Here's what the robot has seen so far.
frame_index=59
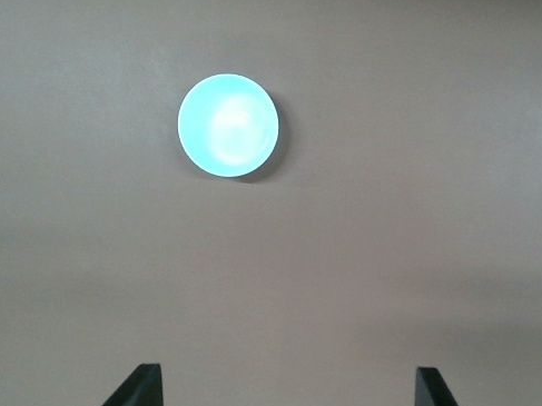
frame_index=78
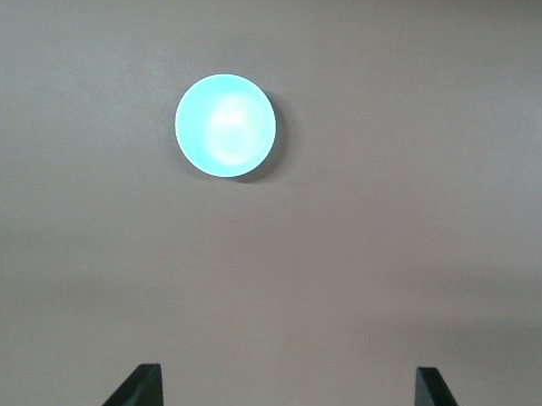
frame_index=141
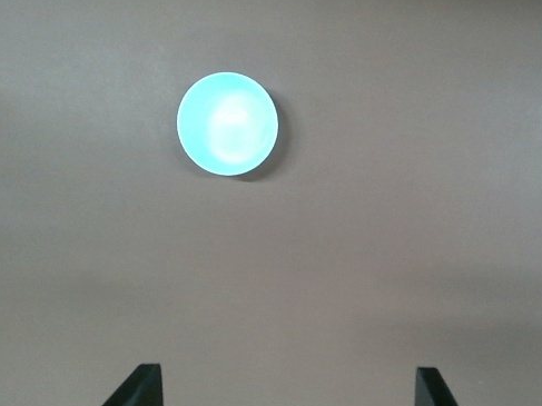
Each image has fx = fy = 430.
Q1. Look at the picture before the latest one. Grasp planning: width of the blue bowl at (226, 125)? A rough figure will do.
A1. I'd put it at 5 inches.

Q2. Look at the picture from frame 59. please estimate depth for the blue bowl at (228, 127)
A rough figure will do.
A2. Approximately 21 inches.

